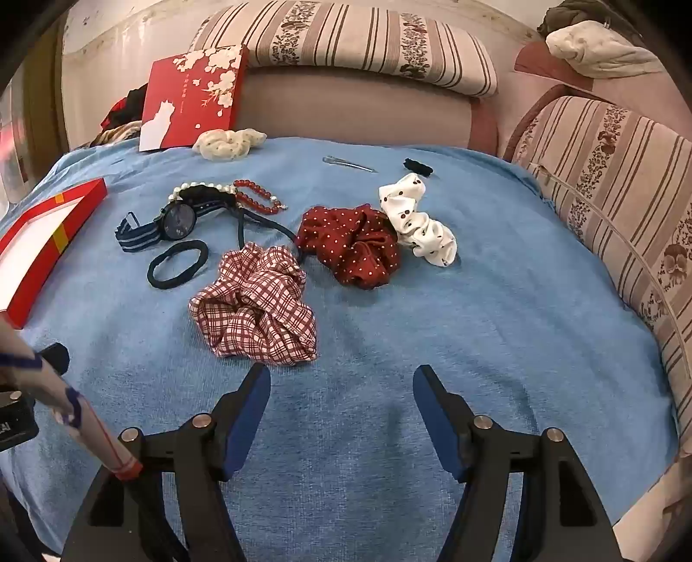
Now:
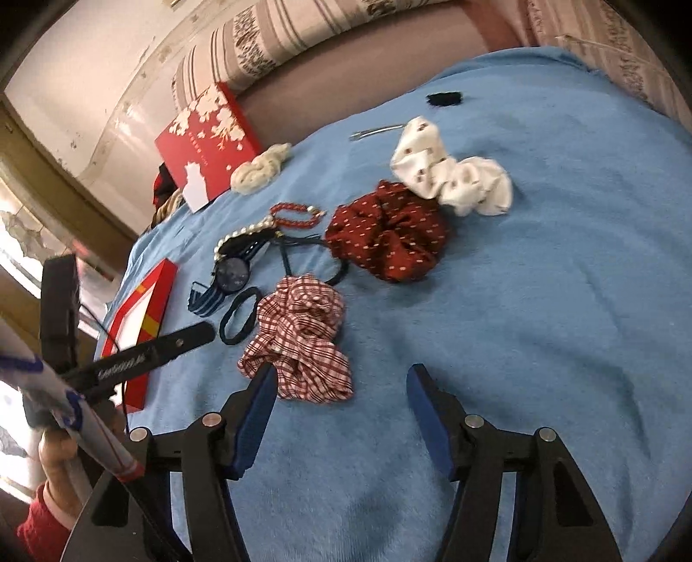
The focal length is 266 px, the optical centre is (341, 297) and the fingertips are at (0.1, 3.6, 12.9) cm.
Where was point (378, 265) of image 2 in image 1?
[340, 265]
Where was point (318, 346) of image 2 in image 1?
[298, 305]
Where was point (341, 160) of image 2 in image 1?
[313, 172]
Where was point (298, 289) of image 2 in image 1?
[277, 254]
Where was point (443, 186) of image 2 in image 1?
[416, 229]
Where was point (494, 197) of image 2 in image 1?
[445, 253]
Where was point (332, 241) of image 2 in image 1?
[306, 231]
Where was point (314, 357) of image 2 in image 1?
[293, 314]
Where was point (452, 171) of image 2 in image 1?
[425, 222]
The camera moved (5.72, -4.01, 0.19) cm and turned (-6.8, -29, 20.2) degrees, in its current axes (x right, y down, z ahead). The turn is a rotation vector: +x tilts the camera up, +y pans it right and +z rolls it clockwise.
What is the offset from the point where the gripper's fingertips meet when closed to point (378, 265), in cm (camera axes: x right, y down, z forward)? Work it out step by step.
Match in image 1: (340, 265)
Lens distortion: small
With the camera's turn undone = (340, 265) rotated by (6.8, 29, -20.2) degrees = (466, 202)
Shift in x = 466 - 378 = 88 px
Pixels from centre = 466 - 341 = 125 px
Depth = (focal length · move right - pixels from centre · move ahead) / shift = (266 · 5.72 - 125 · 0.19) / 88 = (1521.52 - 23.75) / 88 = 1497.77 / 88 = 17.0 cm
Right of the camera = (x - centre x) · depth / focal length = (378 - 341) · 17.0 / 266 = 2.4 cm
Down from the camera = (y - centre y) · depth / focal length = (265 - 297) · 17.0 / 266 = -2.0 cm
From the fingertips = (right, down, depth) - fingertips = (2.4, -2.0, 17.0) - (0.1, 3.6, 12.9) = (2.3, -5.6, 4.1) cm
Between the fingers? no
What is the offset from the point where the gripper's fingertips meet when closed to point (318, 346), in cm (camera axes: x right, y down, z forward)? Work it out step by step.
Match in image 1: (298, 305)
Lens distortion: small
With the camera's turn undone = (298, 305) rotated by (6.8, 29, -20.2) degrees = (434, 263)
Shift in x = 434 - 318 = 116 px
Pixels from centre = 434 - 341 = 93 px
Depth = (focal length · move right - pixels from centre · move ahead) / shift = (266 · 5.72 - 93 · 0.19) / 116 = (1521.52 - 17.67) / 116 = 1503.85 / 116 = 13.0 cm
Right of the camera = (x - centre x) · depth / focal length = (318 - 341) · 13.0 / 266 = -1.1 cm
Down from the camera = (y - centre y) · depth / focal length = (346 - 297) · 13.0 / 266 = 2.4 cm
From the fingertips = (right, down, depth) - fingertips = (-1.1, 2.4, 13.0) - (0.1, 3.6, 12.9) = (-1.2, -1.2, 0.1) cm
Between the fingers? maybe
